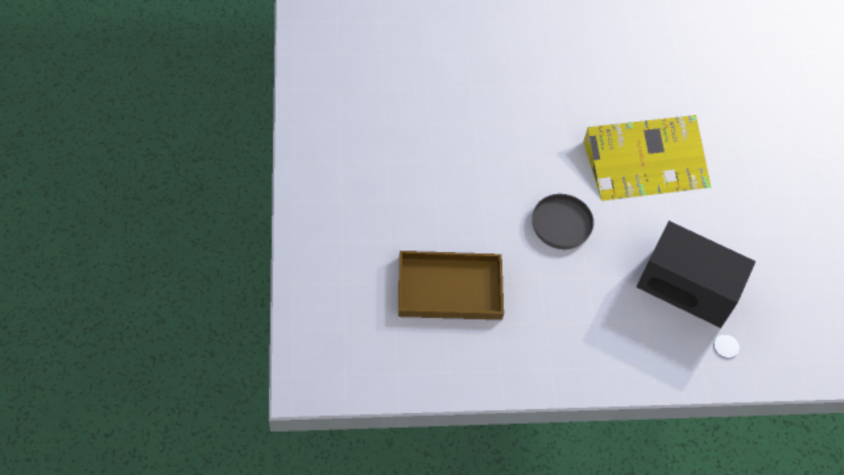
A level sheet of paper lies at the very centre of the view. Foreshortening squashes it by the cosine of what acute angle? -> 31 degrees
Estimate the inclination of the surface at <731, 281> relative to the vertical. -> 90 degrees
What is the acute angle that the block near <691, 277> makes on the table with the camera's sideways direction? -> 28 degrees
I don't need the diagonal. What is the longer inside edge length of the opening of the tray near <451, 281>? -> 0.09 m
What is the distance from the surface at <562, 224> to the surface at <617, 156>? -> 0.10 m
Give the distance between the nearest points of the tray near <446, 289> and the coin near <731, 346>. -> 0.19 m
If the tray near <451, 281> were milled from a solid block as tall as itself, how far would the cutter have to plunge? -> 0.01 m
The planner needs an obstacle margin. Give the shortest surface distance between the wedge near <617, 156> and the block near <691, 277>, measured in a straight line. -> 0.06 m
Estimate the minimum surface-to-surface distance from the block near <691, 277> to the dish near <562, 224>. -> 0.06 m
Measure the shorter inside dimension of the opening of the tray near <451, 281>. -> 0.06 m
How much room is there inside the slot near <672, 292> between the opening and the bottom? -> 0.01 m
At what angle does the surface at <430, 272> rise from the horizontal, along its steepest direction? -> 0 degrees
